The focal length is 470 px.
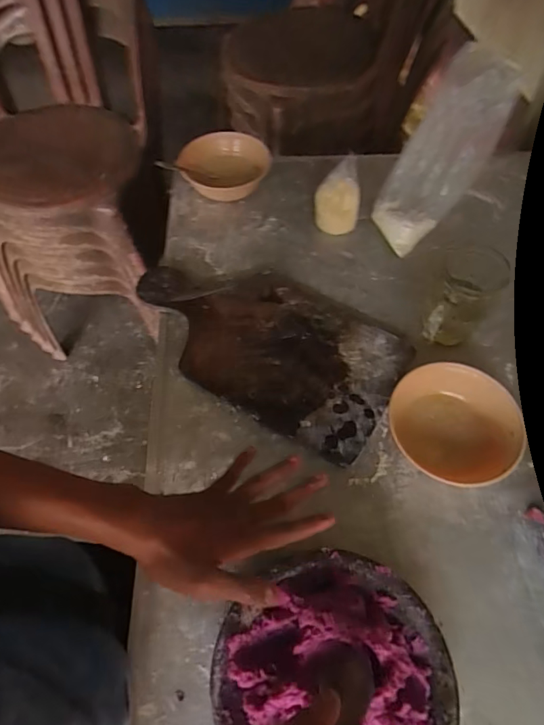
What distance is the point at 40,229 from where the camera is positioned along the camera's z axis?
0.985 m

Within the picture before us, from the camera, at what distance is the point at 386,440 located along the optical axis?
555mm

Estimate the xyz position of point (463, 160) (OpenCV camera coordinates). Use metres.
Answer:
(0.262, -0.276, 0.639)

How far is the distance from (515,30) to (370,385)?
112.3 centimetres

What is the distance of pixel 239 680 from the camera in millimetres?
397

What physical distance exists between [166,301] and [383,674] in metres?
0.500

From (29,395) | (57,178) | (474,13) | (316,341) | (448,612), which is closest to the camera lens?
(448,612)

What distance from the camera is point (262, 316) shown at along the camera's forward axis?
0.634 metres

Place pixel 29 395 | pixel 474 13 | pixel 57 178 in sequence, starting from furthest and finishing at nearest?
pixel 29 395 → pixel 474 13 → pixel 57 178

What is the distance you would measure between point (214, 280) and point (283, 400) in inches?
8.66

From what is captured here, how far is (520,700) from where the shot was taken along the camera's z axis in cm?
42.7

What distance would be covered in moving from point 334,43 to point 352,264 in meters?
0.738

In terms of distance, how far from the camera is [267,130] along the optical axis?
105.6 centimetres

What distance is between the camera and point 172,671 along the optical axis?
44.5 centimetres

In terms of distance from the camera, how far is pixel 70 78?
114.6 centimetres

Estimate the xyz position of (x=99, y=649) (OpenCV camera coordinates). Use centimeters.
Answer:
(-14.7, 24.6, 40.0)

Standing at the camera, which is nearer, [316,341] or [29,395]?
[316,341]

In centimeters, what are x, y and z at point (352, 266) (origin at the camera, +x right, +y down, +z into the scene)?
(11.9, -14.2, 68.9)

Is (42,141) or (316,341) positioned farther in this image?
(42,141)

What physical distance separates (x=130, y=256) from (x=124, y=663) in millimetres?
837

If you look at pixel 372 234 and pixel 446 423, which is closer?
pixel 446 423

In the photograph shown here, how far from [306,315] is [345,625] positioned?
1.211 ft

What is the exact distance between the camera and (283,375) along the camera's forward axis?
1.936 ft
